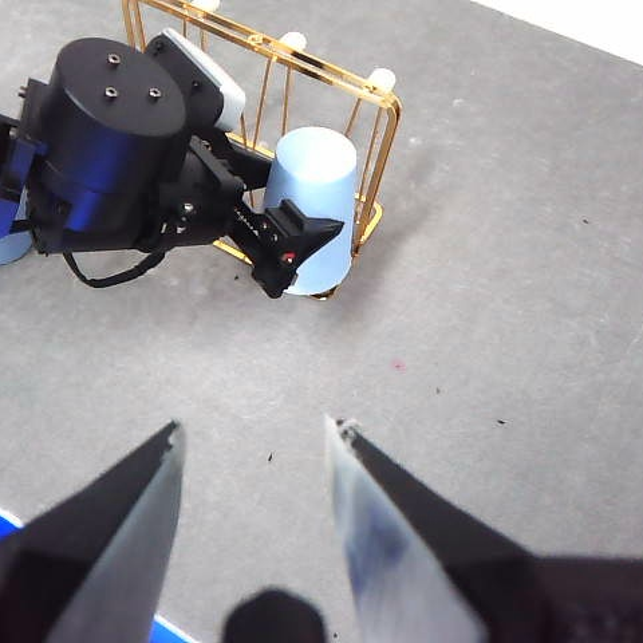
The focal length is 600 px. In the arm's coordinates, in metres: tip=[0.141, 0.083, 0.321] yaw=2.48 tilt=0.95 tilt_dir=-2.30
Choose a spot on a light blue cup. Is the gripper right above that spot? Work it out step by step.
Light blue cup: at (314, 170)
Going straight down, the gripper lands at: (219, 616)
Error right in the picture ≈ 0.046 m
Error up in the picture ≈ 0.246 m
Picture right, in the arm's axes = (cos(yaw), sin(yaw)) = (cos(2.48), sin(2.48)) = (-0.789, 0.614)
Picture up, in the arm's axes = (-sin(yaw), cos(yaw)) = (-0.614, -0.789)
Move = error right × picture right + error up × picture up = 0.046 × (-0.789, 0.614) + 0.246 × (-0.614, -0.789) = (-0.187, -0.166) m
Goal = tip + move = (0.141, 0.083) + (-0.187, -0.166) = (-0.046, -0.083) m
Length of the move = √((-0.187)² + (-0.166)²) = 0.250 m
Lined up (within 0.02 m)? 0.250 ≥ 0.02, so no
